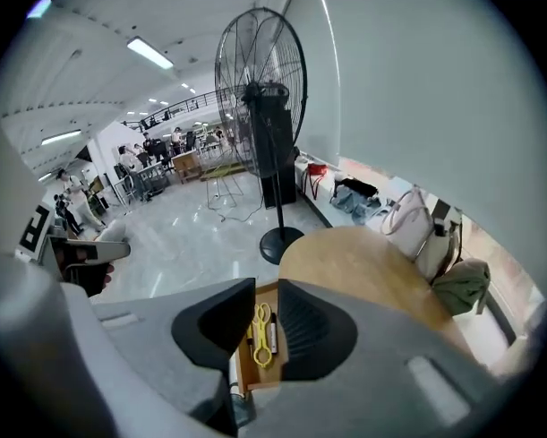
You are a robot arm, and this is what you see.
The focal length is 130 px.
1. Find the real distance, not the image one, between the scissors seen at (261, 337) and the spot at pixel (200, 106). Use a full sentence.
A straight line from the scissors seen at (261, 337) to the spot at pixel (200, 106) would be 545 centimetres long.
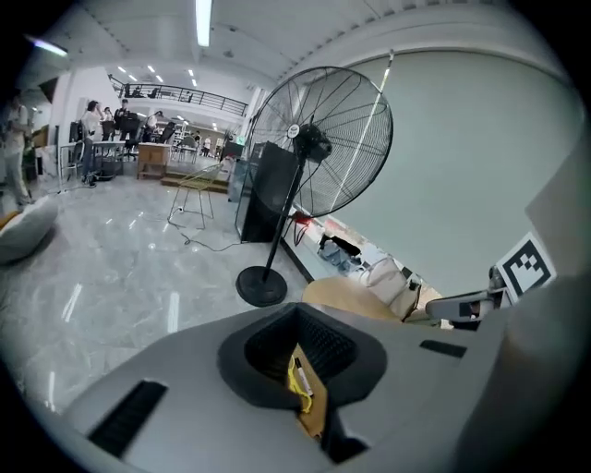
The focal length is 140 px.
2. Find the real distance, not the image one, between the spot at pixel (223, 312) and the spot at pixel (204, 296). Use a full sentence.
A straight line from the spot at pixel (223, 312) to the spot at pixel (204, 296) would be 18 centimetres long.
